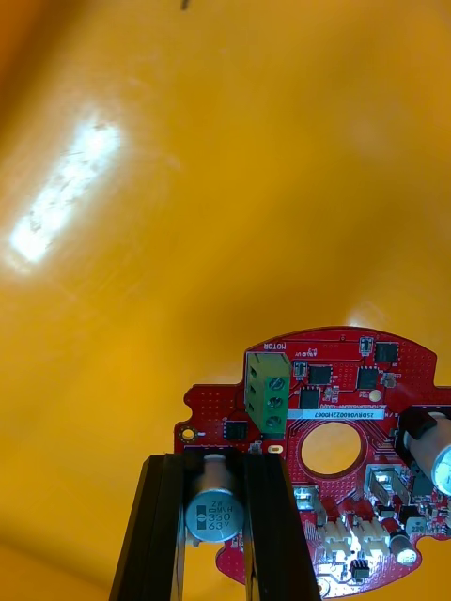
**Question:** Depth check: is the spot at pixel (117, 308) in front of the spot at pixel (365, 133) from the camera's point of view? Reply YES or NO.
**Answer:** NO

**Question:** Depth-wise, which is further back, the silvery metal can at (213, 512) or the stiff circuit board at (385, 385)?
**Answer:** stiff circuit board

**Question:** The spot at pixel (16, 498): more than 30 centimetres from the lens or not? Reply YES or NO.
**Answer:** NO

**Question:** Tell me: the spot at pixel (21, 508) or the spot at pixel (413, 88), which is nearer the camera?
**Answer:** spot at pixel (413, 88)

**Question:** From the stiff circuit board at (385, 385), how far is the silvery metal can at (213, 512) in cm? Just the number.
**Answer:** 6.2

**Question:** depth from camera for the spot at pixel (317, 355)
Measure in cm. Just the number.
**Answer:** 10.8

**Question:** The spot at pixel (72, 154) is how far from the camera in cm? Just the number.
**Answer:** 11.9

